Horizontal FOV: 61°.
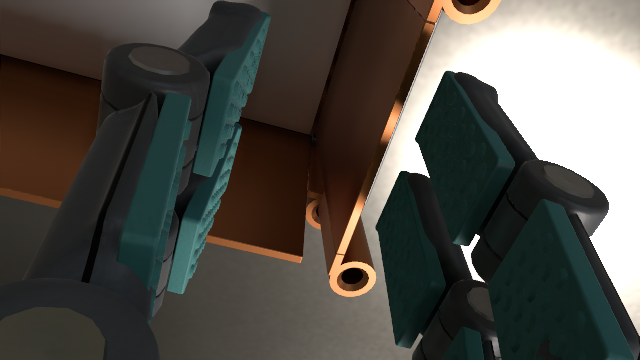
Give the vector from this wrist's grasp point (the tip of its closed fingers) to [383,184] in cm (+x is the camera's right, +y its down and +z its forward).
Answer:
(2.9, 0.6, 13.7)

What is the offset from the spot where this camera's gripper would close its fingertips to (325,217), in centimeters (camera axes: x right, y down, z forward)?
(0.0, 1.7, 5.9)

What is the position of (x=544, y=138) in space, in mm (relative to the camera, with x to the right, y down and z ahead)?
(104, -19, 252)

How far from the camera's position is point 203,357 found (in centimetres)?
33.1

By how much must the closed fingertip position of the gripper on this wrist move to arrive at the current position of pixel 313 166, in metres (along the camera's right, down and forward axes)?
(-0.004, -0.001, 0.084)

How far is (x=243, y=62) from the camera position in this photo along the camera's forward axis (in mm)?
98

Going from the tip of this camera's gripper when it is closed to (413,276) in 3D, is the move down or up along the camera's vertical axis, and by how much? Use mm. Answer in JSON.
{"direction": "down", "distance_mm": 25}

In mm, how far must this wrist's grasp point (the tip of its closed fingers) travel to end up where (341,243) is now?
43

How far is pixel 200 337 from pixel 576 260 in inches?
11.11

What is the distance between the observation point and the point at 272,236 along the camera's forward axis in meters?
0.171

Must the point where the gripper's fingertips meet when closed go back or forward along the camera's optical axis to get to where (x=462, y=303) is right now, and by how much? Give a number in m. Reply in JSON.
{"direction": "back", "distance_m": 0.023}

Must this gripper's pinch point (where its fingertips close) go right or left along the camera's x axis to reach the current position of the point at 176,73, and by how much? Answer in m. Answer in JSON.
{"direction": "left", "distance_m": 0.023}

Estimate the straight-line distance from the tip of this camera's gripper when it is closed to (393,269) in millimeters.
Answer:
31

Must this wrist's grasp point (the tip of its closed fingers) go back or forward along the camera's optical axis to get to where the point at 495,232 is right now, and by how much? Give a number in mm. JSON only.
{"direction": "back", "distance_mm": 32}

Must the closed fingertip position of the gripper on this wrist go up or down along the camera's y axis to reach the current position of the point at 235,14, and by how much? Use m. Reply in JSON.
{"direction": "up", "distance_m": 0.031}

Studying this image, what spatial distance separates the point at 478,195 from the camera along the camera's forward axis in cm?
10.0

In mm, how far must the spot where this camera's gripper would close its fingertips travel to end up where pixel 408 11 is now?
48

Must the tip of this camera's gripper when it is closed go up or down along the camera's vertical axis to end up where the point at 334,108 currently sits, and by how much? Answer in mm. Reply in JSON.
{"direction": "up", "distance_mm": 23}

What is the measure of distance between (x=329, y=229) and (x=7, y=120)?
11.4 centimetres

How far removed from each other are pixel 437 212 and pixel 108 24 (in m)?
0.146
